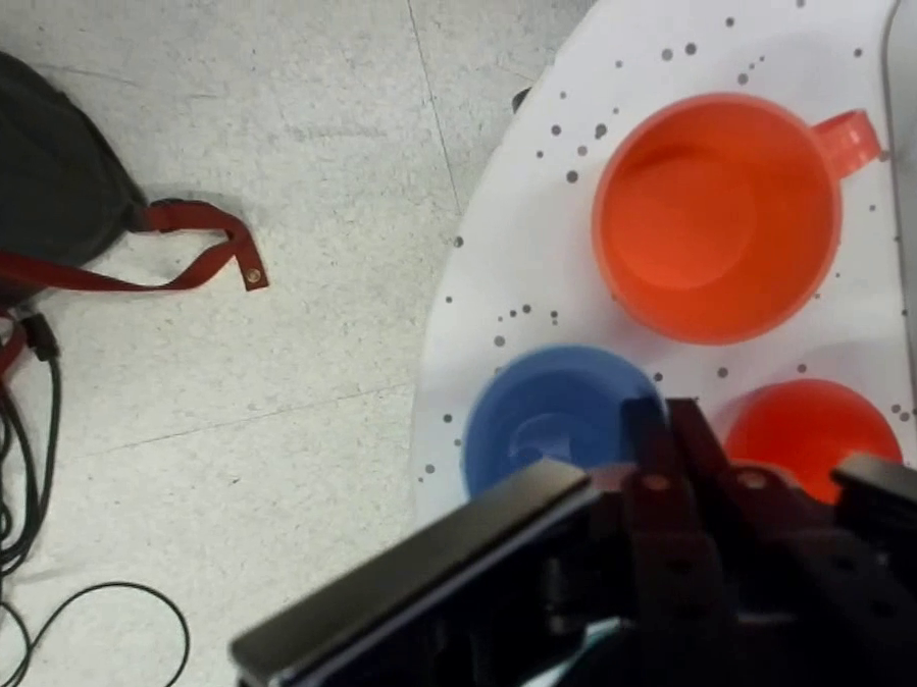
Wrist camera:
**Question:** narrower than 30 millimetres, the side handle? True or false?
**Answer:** True

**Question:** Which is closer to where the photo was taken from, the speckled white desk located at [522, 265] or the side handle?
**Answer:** The side handle

